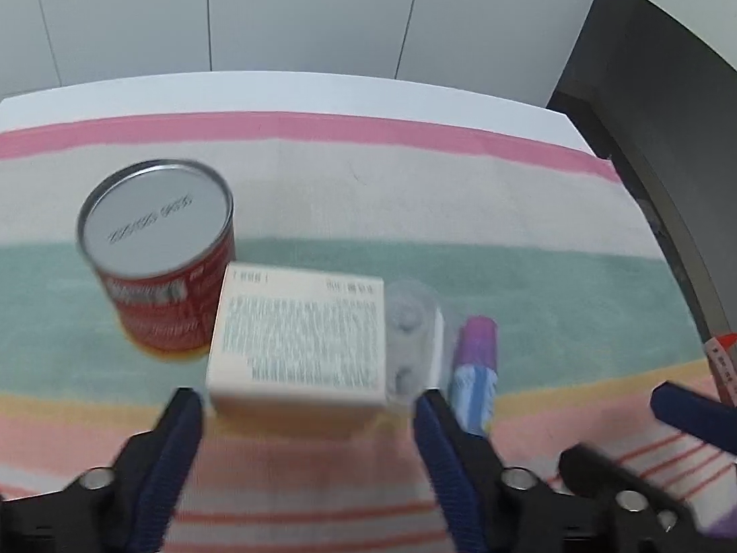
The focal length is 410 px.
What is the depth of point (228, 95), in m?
0.274
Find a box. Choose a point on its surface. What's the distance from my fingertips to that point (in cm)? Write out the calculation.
Where the fingertips would meet: at (307, 399), depth ≈ 13.1 cm
Box: at (297, 354), depth ≈ 11.7 cm
Ahead = object depth - fingertip depth = 11.7 - 13.1 = -1.4 cm
Right of the fingertips ≈ -0.3 cm
Down from the fingertips ≈ -1.7 cm
Total distance = √(ahead² + right² + down²) = √((-1.4)² + (-0.3)² + (-1.7)²) = 2.2 cm
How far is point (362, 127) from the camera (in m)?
0.264
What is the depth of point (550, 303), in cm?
19.9
